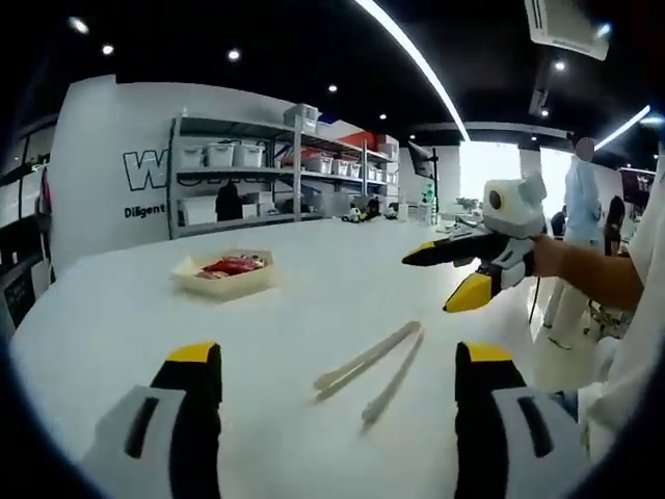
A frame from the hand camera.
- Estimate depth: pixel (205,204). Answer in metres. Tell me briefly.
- Close to 1.93 m.
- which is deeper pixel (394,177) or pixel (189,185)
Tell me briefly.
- Pixel (394,177).
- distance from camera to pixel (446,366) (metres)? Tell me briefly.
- About 0.18 m from the camera.
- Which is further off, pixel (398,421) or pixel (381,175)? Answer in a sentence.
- Pixel (381,175) is further.
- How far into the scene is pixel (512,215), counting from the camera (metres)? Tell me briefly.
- 0.19 m.
